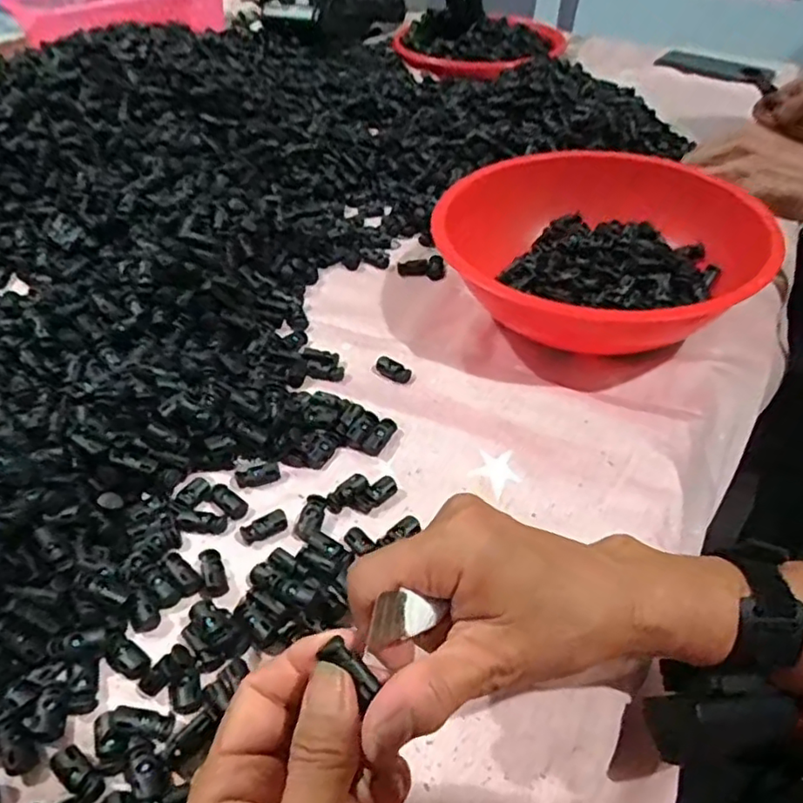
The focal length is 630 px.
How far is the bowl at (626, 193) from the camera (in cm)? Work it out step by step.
Opposite edges: (434, 246), (785, 246)
True size ≈ 28.3 cm
Size in the image = 785 - 434 = 351 px
Distance from the camera = focal length * true size / size in the image = 630 * 28.3 / 351 = 50.8 cm
